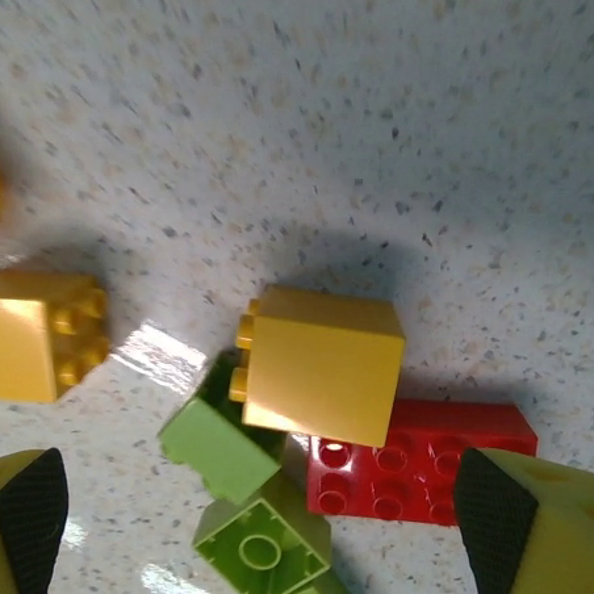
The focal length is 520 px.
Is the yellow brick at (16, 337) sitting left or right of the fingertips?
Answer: Left.
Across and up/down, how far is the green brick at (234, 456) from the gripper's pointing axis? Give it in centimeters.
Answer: 0.7 cm to the left / 3.3 cm down.
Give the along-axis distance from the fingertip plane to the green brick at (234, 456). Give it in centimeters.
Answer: Around 3.8 cm.
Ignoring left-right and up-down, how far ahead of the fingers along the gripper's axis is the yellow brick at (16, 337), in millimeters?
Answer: Around 54 mm.
